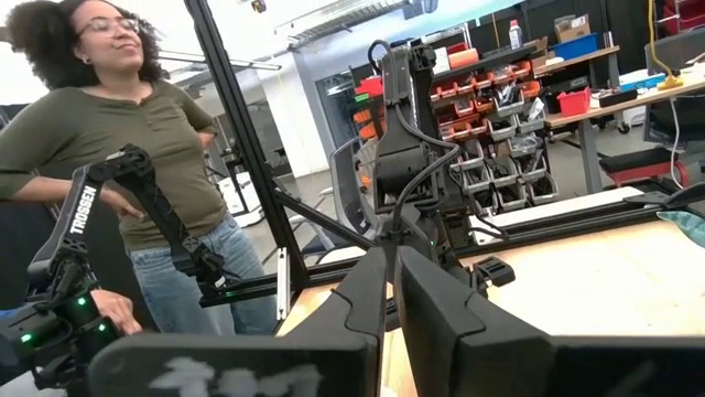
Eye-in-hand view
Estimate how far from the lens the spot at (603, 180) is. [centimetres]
232.5 cm
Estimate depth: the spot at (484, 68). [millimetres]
1957 mm
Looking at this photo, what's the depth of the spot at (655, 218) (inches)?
24.0 in
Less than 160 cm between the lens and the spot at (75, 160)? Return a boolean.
true
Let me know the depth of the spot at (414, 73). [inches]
22.1 in
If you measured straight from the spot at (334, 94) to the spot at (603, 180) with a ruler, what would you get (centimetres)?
340.1 cm
